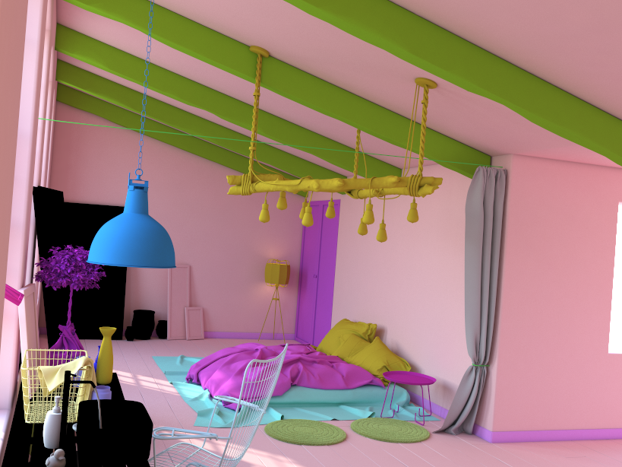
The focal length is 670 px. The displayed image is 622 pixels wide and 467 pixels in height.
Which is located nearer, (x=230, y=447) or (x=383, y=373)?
(x=230, y=447)

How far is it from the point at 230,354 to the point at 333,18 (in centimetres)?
526

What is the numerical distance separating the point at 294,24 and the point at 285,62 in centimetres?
98

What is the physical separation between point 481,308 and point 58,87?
25.3ft

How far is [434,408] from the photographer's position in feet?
25.9

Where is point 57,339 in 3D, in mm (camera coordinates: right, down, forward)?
(-2234, 933, 5868)

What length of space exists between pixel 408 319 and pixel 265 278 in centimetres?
400

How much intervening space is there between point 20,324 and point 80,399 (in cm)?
64

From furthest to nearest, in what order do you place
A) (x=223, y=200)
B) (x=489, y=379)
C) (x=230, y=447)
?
(x=223, y=200) → (x=489, y=379) → (x=230, y=447)

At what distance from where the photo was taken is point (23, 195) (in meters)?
4.21

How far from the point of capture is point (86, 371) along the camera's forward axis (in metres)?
3.88

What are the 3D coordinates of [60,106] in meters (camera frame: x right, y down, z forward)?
(-4.14, -2.09, 10.98)

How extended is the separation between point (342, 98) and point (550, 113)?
2204 millimetres

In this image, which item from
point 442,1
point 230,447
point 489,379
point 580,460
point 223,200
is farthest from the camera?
point 223,200

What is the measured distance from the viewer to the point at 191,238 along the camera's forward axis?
11.8m

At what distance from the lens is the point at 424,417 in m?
7.68

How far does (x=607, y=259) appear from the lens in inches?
290

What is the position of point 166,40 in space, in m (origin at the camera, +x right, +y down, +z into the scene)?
(-1.29, -1.72, 5.98)

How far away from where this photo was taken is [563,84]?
194 inches

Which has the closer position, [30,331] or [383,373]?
[30,331]

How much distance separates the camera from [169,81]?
26.1 ft

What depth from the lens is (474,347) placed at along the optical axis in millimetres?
6936

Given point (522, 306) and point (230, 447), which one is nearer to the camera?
point (230, 447)
